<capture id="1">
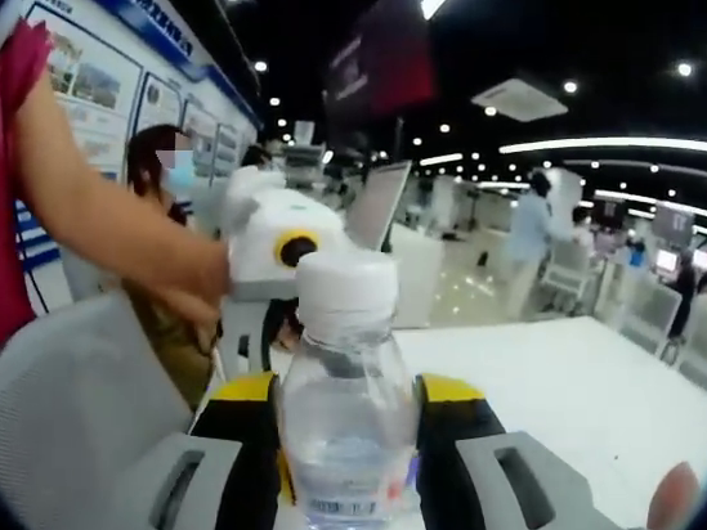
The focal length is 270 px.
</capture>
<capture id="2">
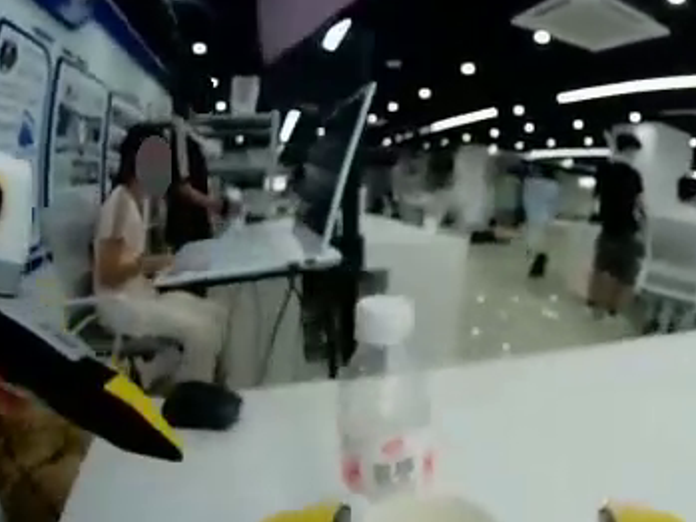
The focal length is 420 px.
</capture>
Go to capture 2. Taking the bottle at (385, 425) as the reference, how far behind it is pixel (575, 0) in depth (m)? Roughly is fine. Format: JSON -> {"result_m": 2.1}
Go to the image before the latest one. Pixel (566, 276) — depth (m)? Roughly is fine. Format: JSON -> {"result_m": 2.1}
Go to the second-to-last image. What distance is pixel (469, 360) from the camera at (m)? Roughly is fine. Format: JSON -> {"result_m": 0.5}
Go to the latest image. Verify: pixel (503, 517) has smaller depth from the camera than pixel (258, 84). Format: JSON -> {"result": true}
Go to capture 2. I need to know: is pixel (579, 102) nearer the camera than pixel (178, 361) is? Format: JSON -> {"result": false}
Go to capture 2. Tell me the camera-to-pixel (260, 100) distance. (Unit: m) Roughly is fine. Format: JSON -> {"result_m": 4.5}
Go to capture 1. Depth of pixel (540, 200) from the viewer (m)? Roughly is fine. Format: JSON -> {"result_m": 2.2}
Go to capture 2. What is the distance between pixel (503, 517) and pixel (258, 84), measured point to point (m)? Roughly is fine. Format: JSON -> {"result_m": 4.9}
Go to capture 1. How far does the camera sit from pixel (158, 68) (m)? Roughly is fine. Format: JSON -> {"result_m": 1.3}
